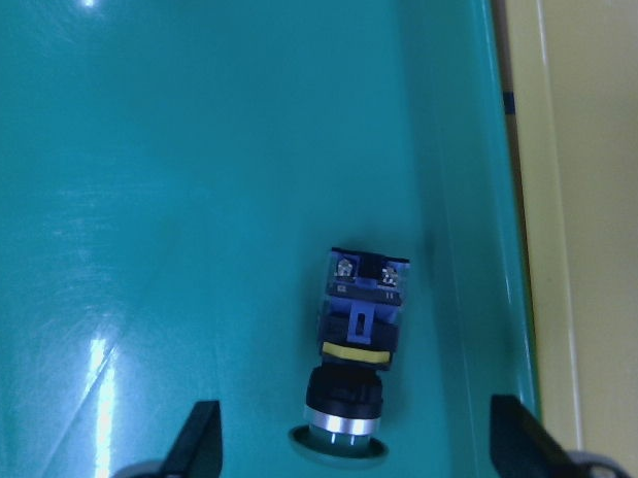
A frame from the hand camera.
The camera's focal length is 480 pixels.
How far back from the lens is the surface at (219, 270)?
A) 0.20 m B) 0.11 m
A) 0.20 m
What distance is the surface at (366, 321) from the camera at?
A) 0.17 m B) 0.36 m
A) 0.17 m
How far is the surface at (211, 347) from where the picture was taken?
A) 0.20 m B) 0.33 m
A) 0.20 m
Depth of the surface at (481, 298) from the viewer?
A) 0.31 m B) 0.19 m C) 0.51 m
B) 0.19 m
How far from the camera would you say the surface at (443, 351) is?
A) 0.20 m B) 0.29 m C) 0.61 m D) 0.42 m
A) 0.20 m
